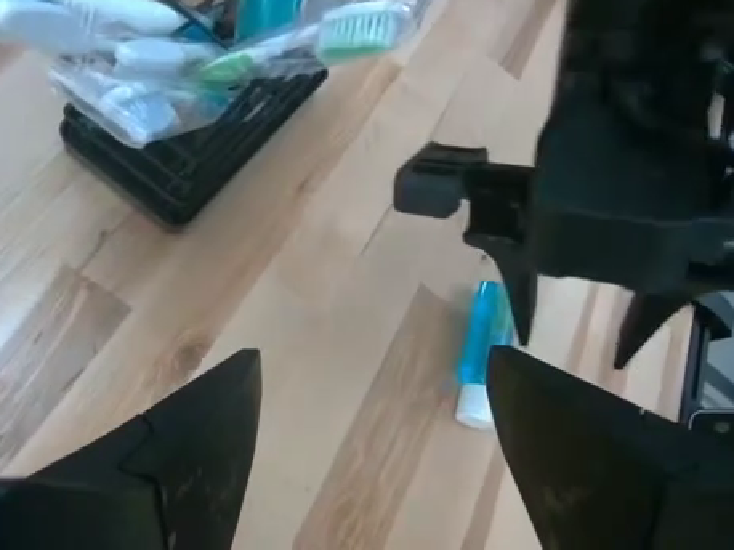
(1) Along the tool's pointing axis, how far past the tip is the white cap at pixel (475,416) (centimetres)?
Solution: 17 centimetres
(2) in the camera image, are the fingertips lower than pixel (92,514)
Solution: no
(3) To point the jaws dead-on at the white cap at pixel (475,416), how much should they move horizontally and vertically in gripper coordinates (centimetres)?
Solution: 8 centimetres to the right and 14 centimetres down
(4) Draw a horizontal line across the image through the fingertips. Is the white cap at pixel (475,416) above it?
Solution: no
